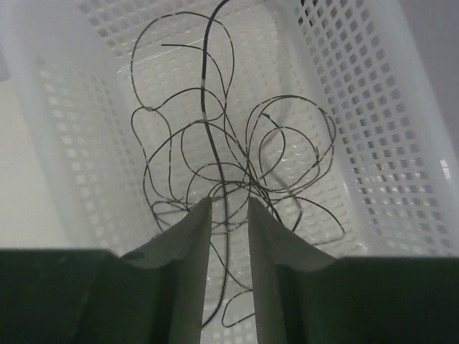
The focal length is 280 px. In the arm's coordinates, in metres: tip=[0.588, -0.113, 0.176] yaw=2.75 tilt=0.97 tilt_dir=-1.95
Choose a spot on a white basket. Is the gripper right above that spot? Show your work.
White basket: pixel (345, 54)
Going straight down, the gripper lands at: (232, 203)
Error right in the image ≈ 0.104 m
Error up in the image ≈ 0.135 m
Image right, in the arm's axes = (cos(yaw), sin(yaw)) = (cos(2.75), sin(2.75)) = (-0.924, 0.382)
Image up, in the arm's axes = (-sin(yaw), cos(yaw)) = (-0.382, -0.924)
Move = error right × image right + error up × image up = 0.104 × (-0.924, 0.382) + 0.135 × (-0.382, -0.924) = (-0.148, -0.085) m
Target = tip + move = (0.588, -0.113) + (-0.148, -0.085) = (0.440, -0.198) m
Distance to move = √((-0.148)² + (-0.085)²) = 0.171 m
Lined up (within 0.02 m)? 0.171 ≥ 0.02, so no
